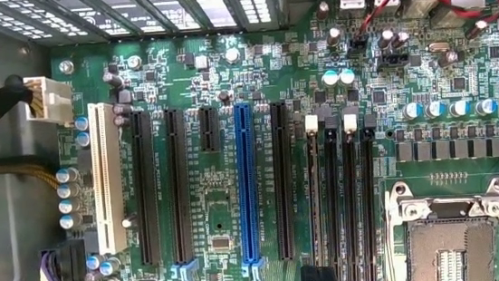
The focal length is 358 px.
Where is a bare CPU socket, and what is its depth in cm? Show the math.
Pixel: (449, 261)
Opposite edges: (409, 266), (492, 266)
Apparent size = 492 - 409 = 83 px
Real size ≈ 4.8 cm
Distance = focal length * real size / apparent size = 358 * 4.8 / 83 = 20.7 cm
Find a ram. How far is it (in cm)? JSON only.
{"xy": [314, 197], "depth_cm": 20.7}
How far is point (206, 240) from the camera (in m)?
0.214
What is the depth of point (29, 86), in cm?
18.6
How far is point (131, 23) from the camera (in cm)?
19.0
